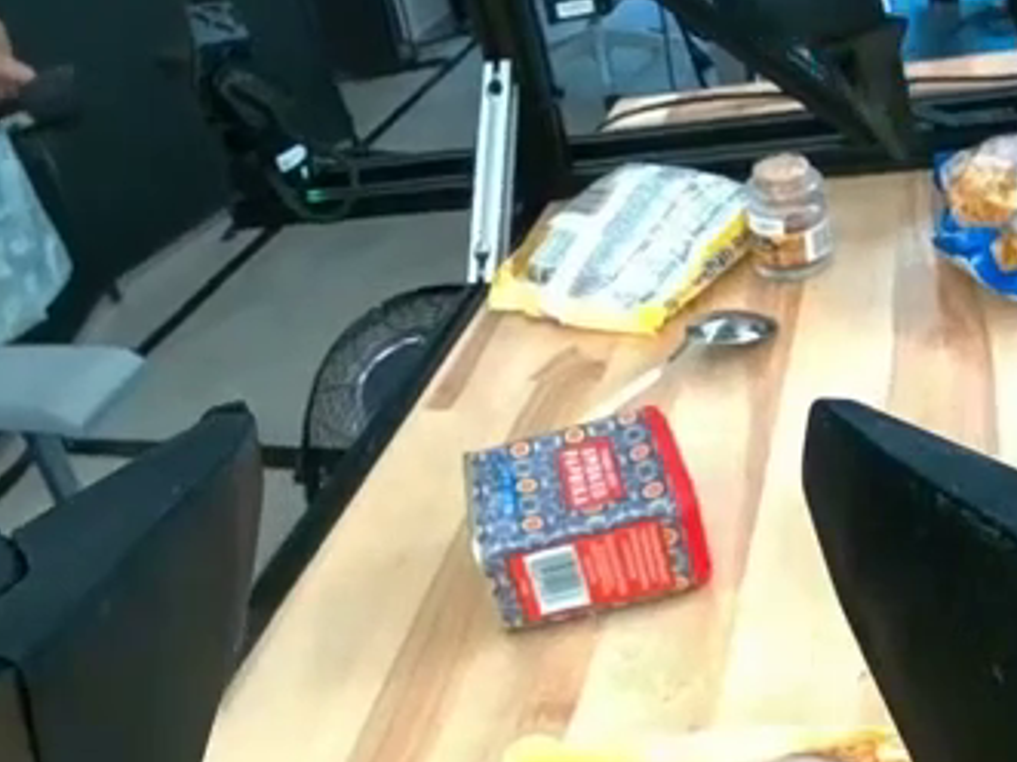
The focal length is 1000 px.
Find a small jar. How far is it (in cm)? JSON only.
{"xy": [791, 238], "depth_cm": 52.5}
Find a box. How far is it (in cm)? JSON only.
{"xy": [579, 493], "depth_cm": 36.9}
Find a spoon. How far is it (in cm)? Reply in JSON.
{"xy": [729, 327], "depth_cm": 49.5}
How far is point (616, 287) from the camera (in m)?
0.541
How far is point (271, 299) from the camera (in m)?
2.838
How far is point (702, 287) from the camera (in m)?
0.536
